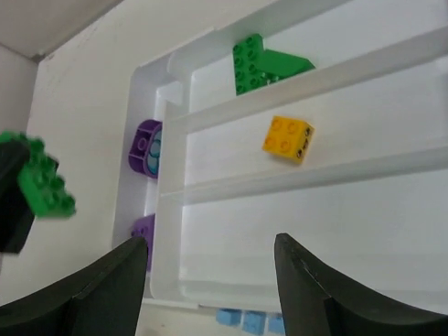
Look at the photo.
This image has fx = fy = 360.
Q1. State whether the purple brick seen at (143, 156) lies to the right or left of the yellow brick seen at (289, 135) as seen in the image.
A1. left

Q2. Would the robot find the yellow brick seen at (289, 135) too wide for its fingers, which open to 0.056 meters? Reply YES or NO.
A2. NO

